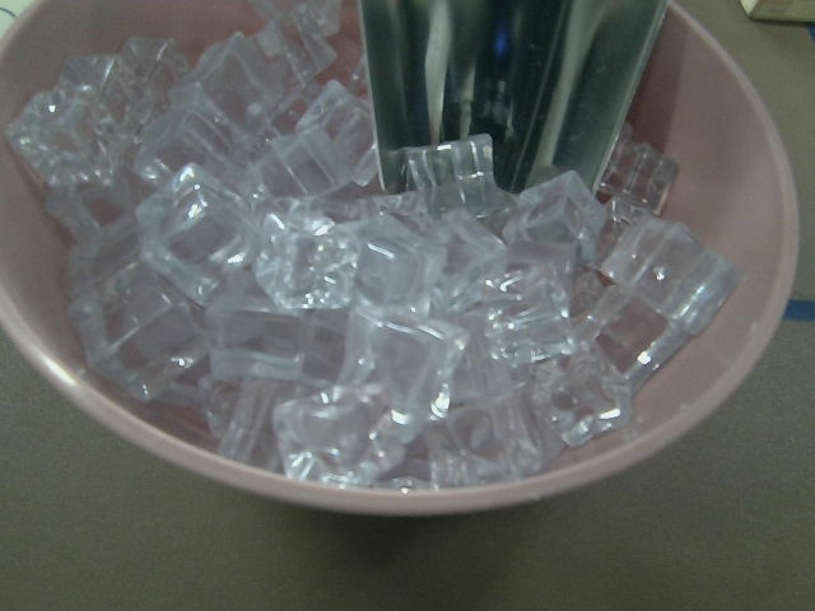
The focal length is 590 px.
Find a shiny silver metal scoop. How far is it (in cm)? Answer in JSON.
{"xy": [539, 75], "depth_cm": 18.4}
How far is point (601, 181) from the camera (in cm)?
19.9
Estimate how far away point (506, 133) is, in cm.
19.5
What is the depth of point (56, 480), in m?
0.19
